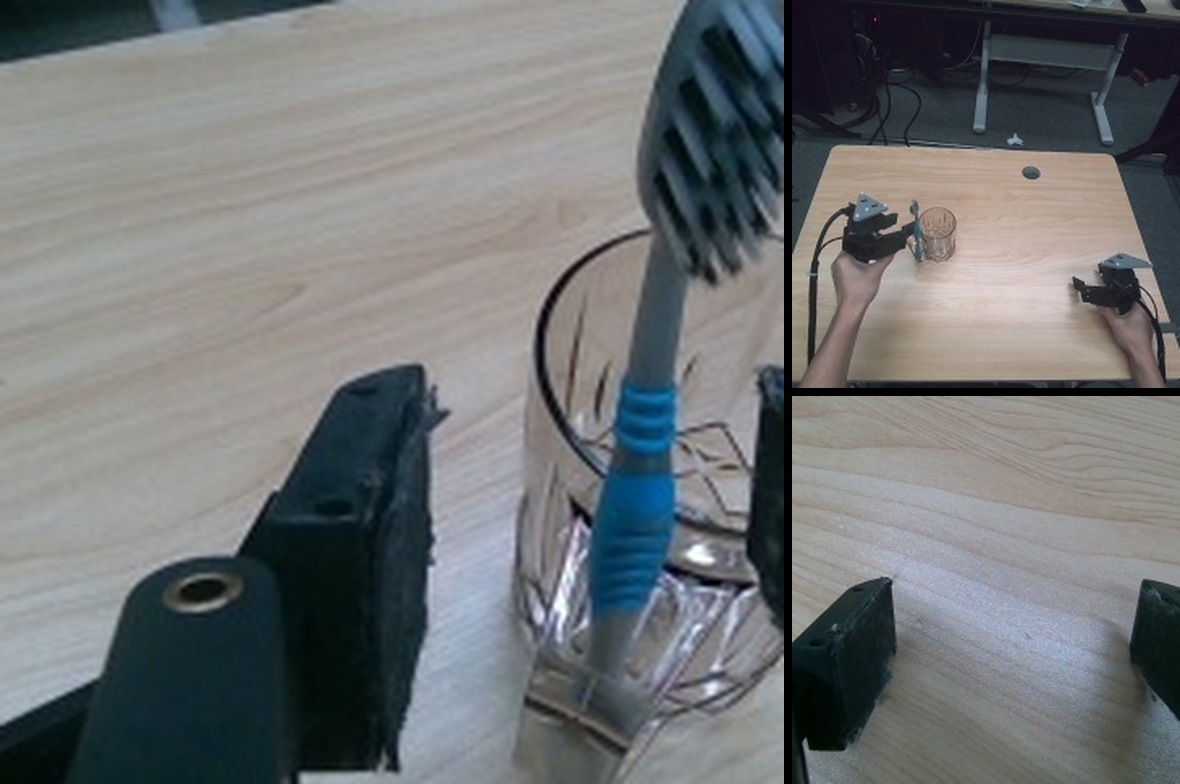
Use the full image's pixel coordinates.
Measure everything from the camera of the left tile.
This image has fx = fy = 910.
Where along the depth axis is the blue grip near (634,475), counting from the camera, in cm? 12.9 cm
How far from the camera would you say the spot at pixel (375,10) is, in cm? 43.3 cm
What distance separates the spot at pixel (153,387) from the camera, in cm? 29.3 cm
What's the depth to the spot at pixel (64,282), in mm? 322 mm
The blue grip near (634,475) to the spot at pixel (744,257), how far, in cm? 5.7 cm
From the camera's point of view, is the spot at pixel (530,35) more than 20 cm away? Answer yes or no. yes
